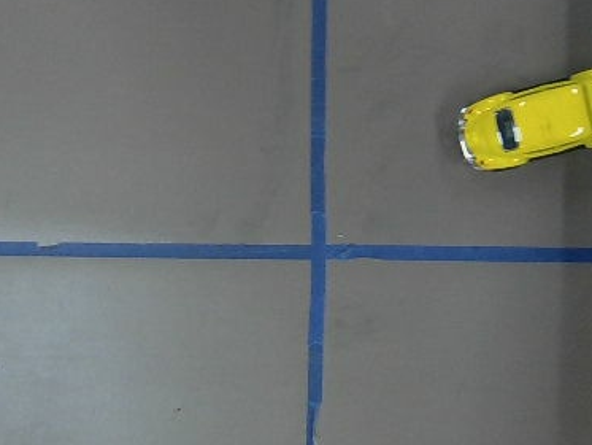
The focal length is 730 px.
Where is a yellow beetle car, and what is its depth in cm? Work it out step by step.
Pixel: (510, 129)
Edge pixels: (541, 86), (557, 151)
Size in the image = sqrt((557 - 541)**2 + (151 - 86)**2) = 67 px
True size ~ 4.1 cm
Distance from the camera = focal length * true size / size in the image = 730 * 4.1 / 67 = 44.7 cm
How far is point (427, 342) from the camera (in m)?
0.497
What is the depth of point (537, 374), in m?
0.495
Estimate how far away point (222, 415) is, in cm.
50.9
